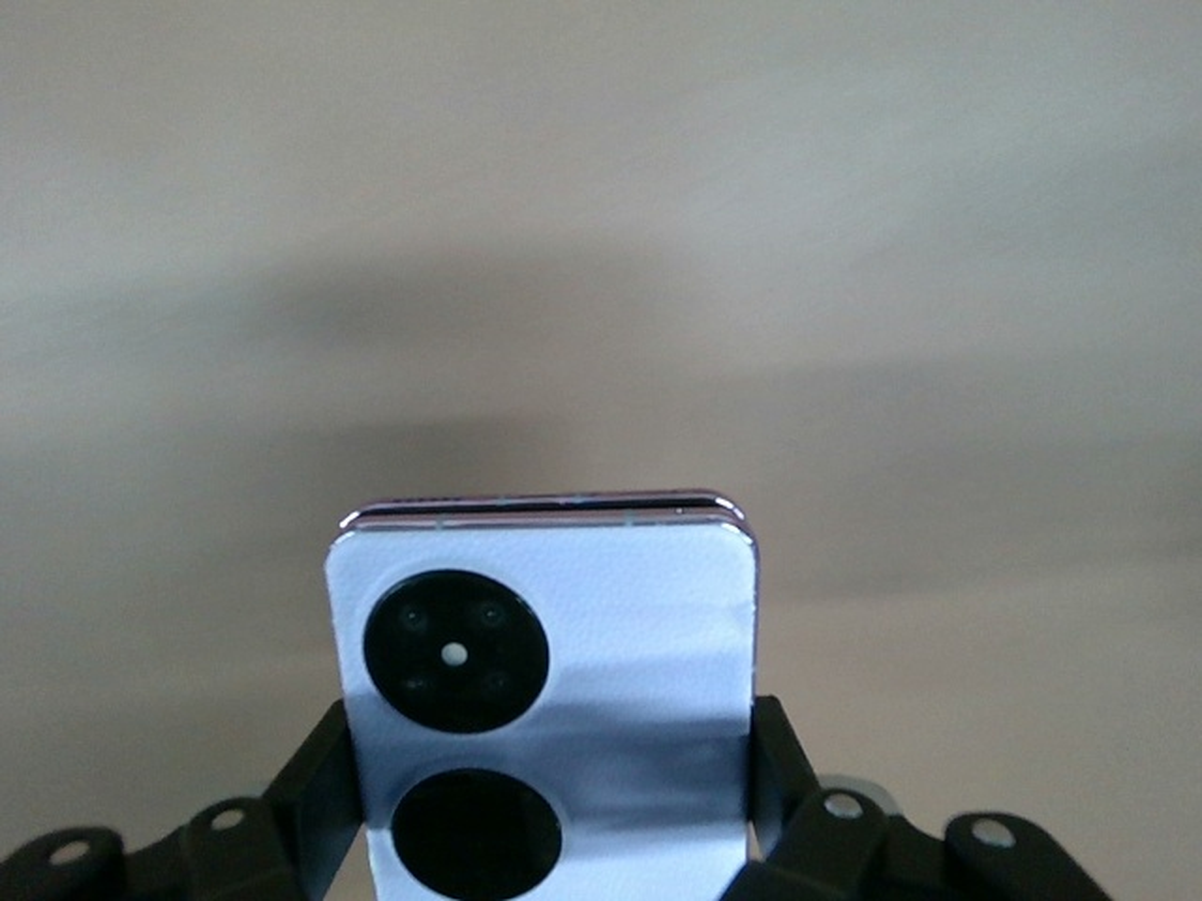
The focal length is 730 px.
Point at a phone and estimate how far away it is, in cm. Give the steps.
Position in the image: (549, 652)
Opposite edges: (344, 695), (752, 695)
Apparent span = 752 - 344 = 408 px
Physical span ~ 7.4 cm
Distance from the camera = focal length * physical span / apparent span = 730 * 7.4 / 408 = 13.2 cm
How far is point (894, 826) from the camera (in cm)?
11.1
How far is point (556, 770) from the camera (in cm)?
13.5
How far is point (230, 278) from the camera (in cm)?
25.3
